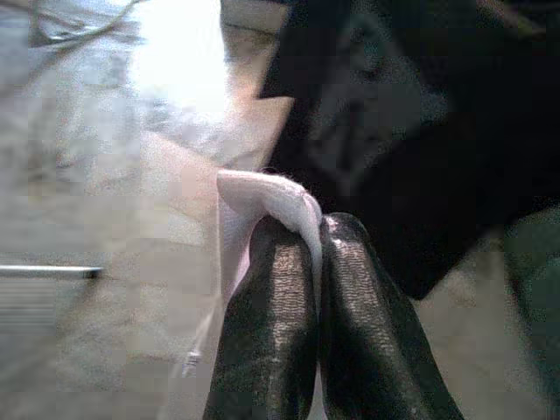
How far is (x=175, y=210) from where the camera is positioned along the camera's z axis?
2.933 ft

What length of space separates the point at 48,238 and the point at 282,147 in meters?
0.568

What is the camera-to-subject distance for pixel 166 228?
2.829 feet

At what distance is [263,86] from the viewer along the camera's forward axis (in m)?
0.639

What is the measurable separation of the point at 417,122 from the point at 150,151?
748mm

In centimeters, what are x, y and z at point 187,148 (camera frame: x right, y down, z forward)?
(-27.8, -17.4, 101.9)

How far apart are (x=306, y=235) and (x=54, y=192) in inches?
37.91

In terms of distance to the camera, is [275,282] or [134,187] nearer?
[275,282]

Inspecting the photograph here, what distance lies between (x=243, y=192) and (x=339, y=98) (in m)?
0.486

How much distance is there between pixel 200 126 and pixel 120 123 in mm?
226

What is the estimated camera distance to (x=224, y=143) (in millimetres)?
1062

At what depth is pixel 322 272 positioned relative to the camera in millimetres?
71

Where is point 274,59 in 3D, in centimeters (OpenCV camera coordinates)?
(-1.9, -25.0, 59.5)

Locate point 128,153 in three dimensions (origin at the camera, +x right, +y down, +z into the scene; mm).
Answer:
(-424, -150, 962)

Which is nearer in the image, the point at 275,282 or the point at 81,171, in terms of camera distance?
the point at 275,282

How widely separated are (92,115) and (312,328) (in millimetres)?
1141

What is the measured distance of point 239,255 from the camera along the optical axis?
0.341ft

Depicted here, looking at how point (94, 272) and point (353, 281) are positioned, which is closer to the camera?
point (353, 281)

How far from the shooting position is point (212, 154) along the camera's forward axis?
102.5cm

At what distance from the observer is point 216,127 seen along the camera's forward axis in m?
1.097

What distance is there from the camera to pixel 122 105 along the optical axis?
1067 mm
